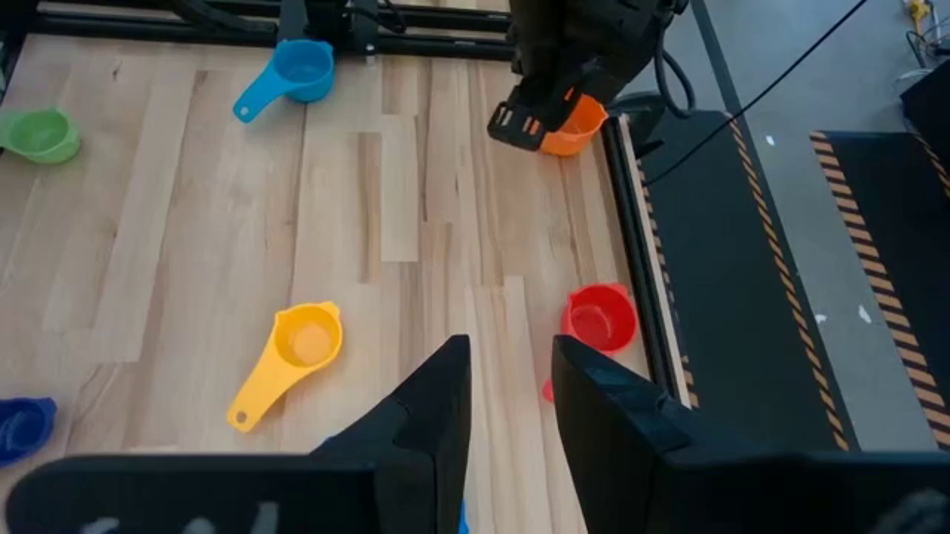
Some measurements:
(1) From the wrist camera, does the yellow cup near x=305, y=341 show up left or right of the gripper?
Solution: Left
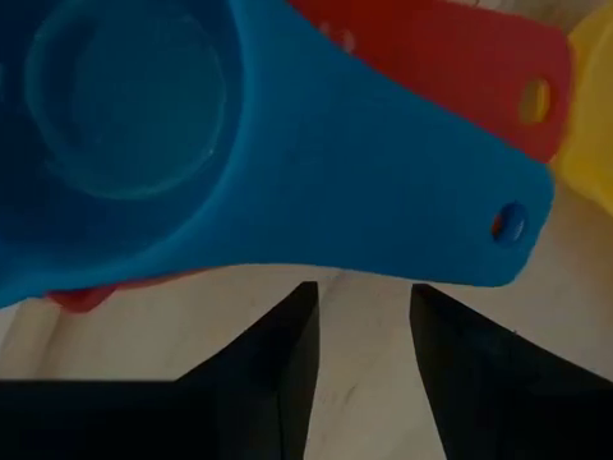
(2) From the wrist camera, does the light blue cup near x=312, y=171 show up left or right of the gripper?
Solution: Left
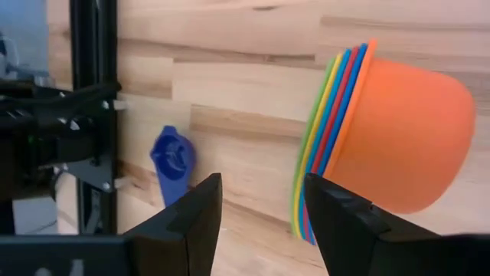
(3) From the wrist camera, does the orange cup near x=402, y=146 show up left or right of the gripper?
Solution: Right
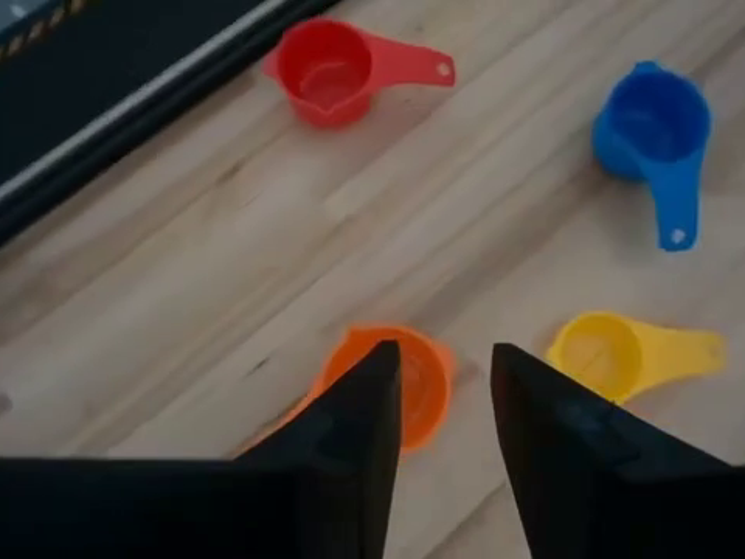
(4) From the wrist camera, does the blue cup near x=652, y=121 show up left or right of the gripper?
Solution: Right
